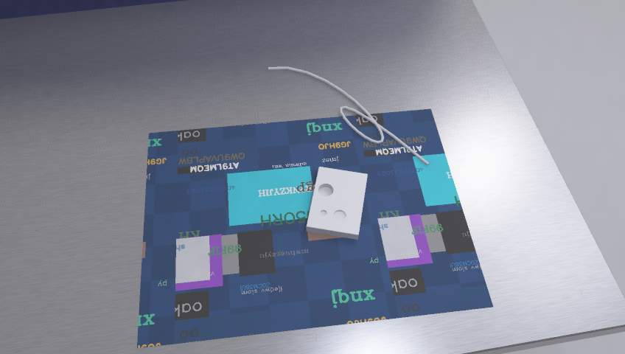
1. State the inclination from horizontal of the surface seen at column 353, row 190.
0°
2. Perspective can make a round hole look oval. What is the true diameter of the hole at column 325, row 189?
2.1 cm
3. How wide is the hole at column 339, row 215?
1.6 cm
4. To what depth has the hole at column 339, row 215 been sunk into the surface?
0.3 cm
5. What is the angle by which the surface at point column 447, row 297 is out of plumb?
90°
